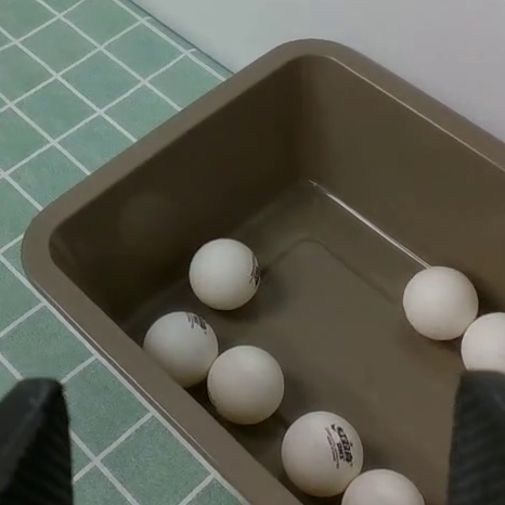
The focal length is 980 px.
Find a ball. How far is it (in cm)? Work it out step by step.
Position in the image: (246, 374)
Opposite edges: (245, 346), (245, 424)
Size in the image = 424 - 346 = 78 px
Physical size ≈ 4.1 cm
Depth = focal length × physical size / size in the image = 980 × 4.1 / 78 = 51.5 cm
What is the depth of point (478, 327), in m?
0.54
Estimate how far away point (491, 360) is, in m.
0.53
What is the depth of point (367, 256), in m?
0.60
